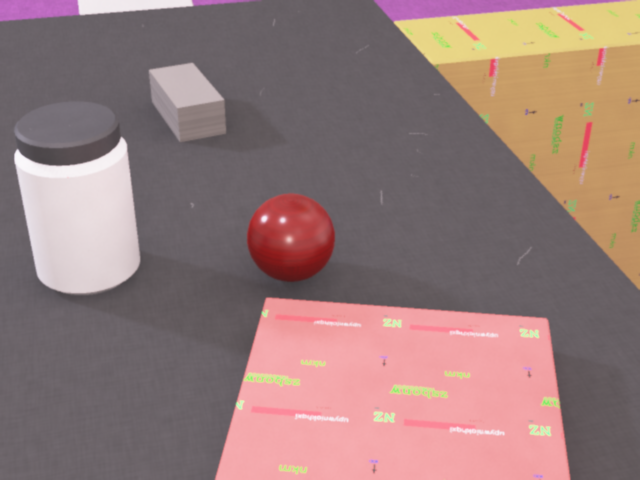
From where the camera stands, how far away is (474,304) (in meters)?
0.593

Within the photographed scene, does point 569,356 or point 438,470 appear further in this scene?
point 569,356

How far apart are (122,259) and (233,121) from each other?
0.252 m

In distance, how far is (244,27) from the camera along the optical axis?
1007mm

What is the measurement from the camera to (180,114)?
767mm

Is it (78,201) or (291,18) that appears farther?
(291,18)

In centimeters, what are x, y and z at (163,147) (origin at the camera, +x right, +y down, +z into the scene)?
(-12.9, -7.6, 77.2)

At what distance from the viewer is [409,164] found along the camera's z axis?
749mm

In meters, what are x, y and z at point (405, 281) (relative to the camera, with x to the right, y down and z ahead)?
(0.056, 0.027, 0.614)

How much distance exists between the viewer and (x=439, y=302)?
595 millimetres

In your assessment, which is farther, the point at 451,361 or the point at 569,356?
the point at 569,356

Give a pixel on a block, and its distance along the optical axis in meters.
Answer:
(187, 102), 0.772 meters

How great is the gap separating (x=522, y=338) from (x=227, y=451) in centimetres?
18.1

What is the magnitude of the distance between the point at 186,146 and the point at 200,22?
29.3 centimetres

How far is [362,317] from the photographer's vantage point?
0.544 metres

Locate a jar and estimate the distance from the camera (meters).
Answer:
(77, 196), 0.554 meters

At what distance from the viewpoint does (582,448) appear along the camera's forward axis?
0.488 m

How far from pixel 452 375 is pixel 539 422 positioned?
5.3cm

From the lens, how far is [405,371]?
505 mm
